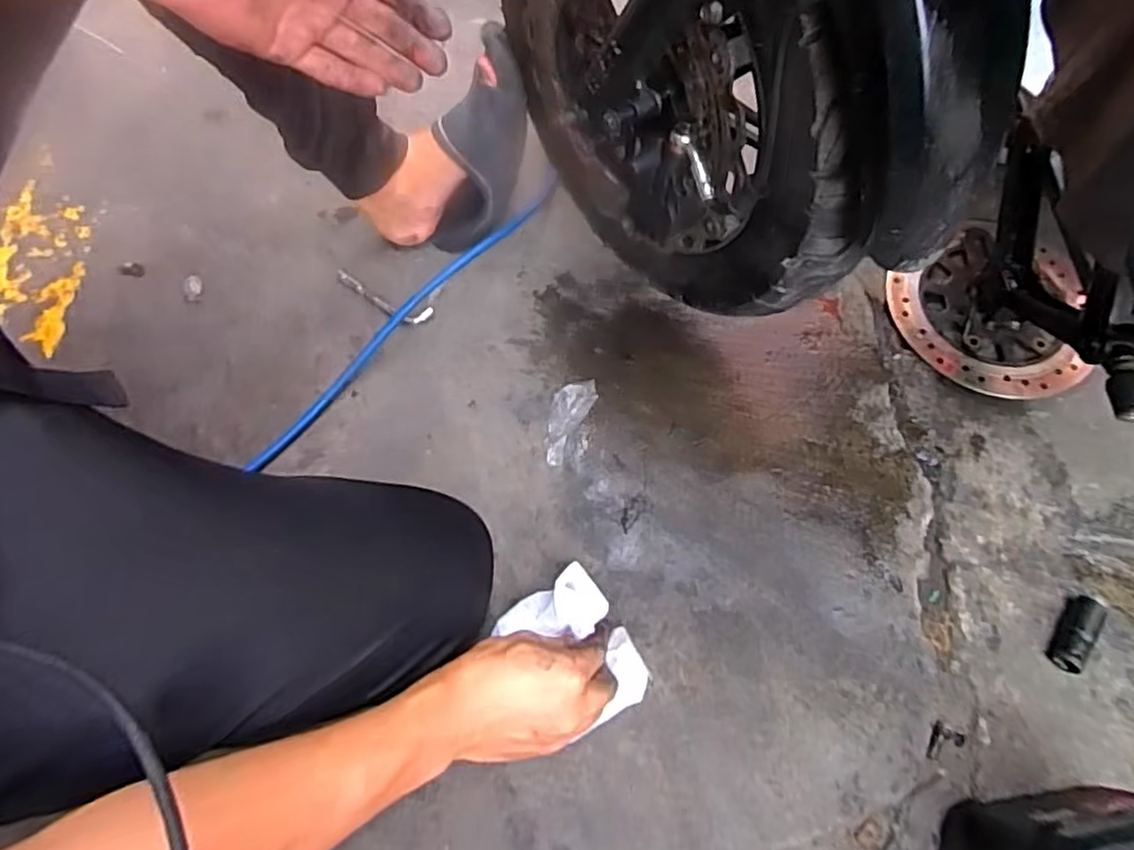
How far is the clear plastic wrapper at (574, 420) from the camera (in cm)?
65.7
